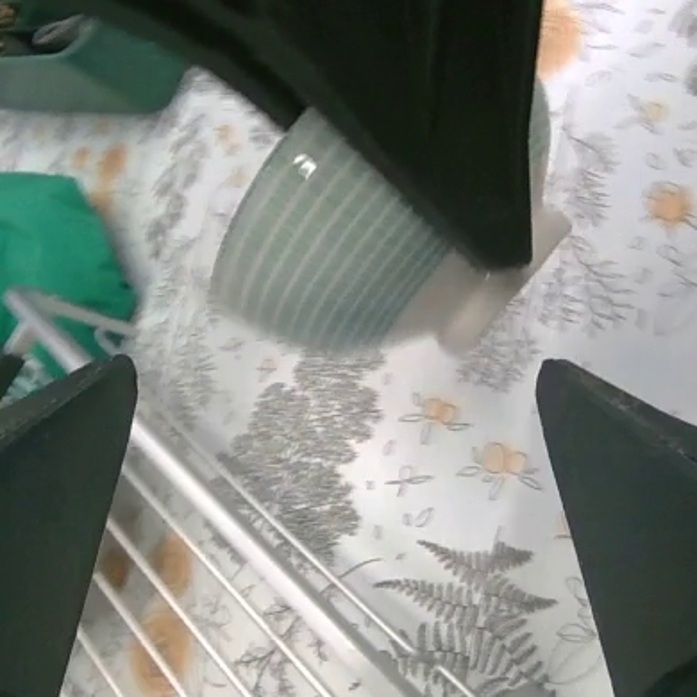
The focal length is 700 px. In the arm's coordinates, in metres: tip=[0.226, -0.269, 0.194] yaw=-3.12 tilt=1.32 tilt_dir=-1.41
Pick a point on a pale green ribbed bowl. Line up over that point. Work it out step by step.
Pale green ribbed bowl: pixel (336, 247)
Going straight down, the gripper lands at: (536, 482)
Offset right in the image ≈ 0.007 m, after correcting for the viewing angle (in raw pixels, the point is left of the landing spot)
Offset up in the image ≈ 0.024 m
Image right, in the arm's axes = (cos(yaw), sin(yaw)) = (cos(-3.12), sin(-3.12)) = (-1.000, -0.022)
Image up, in the arm's axes = (-sin(yaw), cos(yaw)) = (0.022, -1.000)
Move = offset right · image right + offset up · image up = 0.007 · (-1.000, -0.022) + 0.024 · (0.022, -1.000) = (-0.006, -0.024) m
New position = tip + move = (0.226, -0.269) + (-0.006, -0.024) = (0.220, -0.293) m
Length of the move = √((-0.006)² + (-0.024)²) = 0.025 m
Already lined up (within 0.02 m)? 0.025 ≥ 0.02, so no
